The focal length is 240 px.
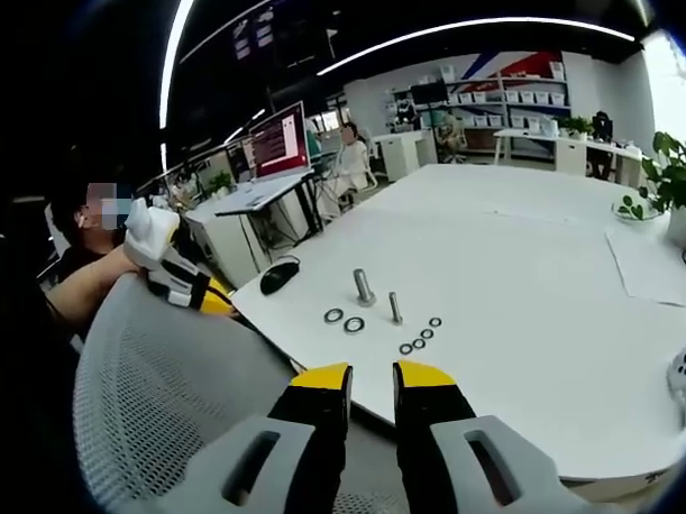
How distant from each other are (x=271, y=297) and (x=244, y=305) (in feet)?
0.24

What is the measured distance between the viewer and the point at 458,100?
11.372 ft

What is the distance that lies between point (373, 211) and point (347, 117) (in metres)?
4.99

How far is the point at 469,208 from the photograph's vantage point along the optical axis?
0.61 m

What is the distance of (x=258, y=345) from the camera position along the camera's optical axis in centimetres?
38.1

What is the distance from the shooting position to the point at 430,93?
2.67 m

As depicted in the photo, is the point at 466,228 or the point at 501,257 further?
the point at 466,228

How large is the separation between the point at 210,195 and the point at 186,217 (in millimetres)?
685

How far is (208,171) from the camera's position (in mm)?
3947

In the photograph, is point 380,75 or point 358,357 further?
point 380,75

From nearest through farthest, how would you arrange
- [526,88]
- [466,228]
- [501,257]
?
1. [501,257]
2. [466,228]
3. [526,88]

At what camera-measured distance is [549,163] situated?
8.780 feet

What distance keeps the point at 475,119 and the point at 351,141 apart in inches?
121.71

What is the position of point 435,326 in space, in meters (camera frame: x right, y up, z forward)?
(0.134, -0.102, 0.320)

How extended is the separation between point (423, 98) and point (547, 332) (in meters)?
3.66

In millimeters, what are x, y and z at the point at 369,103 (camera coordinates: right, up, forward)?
(537, 3429, 4478)

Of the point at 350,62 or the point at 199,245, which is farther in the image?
the point at 350,62

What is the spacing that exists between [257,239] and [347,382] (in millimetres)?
2156

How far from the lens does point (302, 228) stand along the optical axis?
2.27 metres

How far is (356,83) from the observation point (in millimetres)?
4345

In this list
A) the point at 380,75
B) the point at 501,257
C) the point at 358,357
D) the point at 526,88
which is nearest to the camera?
the point at 358,357

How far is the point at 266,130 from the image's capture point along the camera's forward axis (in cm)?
79.5

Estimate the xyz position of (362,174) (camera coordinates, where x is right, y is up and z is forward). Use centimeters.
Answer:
(18.6, 84.2, 231.1)
